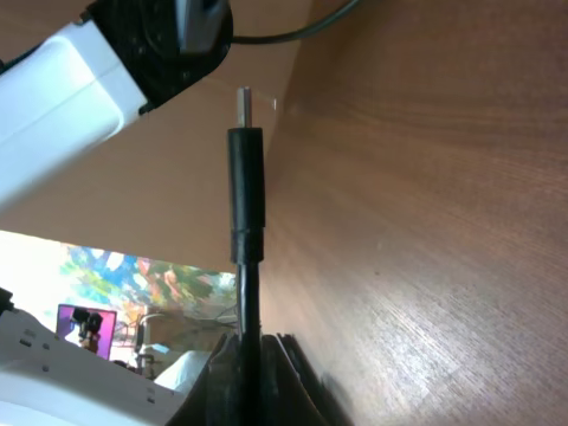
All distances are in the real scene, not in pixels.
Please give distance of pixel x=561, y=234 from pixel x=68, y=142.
The direct distance between pixel x=561, y=234 and pixel x=68, y=142 works out to 30.7 cm.
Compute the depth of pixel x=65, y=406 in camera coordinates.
The distance between the lens and pixel x=65, y=406 is 27.2 cm.
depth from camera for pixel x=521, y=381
Measured from the camera, pixel x=521, y=381 is 26.0 cm away.
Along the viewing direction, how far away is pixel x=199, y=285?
The range from the camera to pixel x=199, y=285 is 251.2 cm.
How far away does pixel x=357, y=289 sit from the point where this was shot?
In this image, the depth of pixel x=357, y=289 is roughly 44.1 cm.
